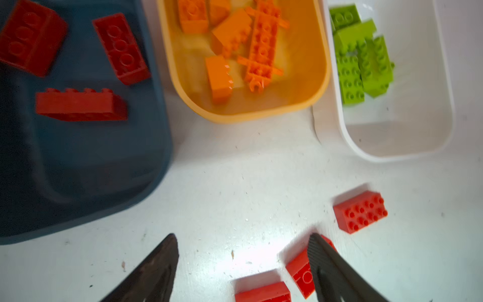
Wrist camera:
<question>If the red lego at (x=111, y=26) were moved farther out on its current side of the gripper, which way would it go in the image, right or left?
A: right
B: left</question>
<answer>B</answer>
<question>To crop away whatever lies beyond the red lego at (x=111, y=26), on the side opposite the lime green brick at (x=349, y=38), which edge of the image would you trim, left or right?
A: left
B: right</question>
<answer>A</answer>
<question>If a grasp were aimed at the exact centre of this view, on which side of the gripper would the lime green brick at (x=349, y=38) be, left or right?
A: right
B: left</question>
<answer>A</answer>
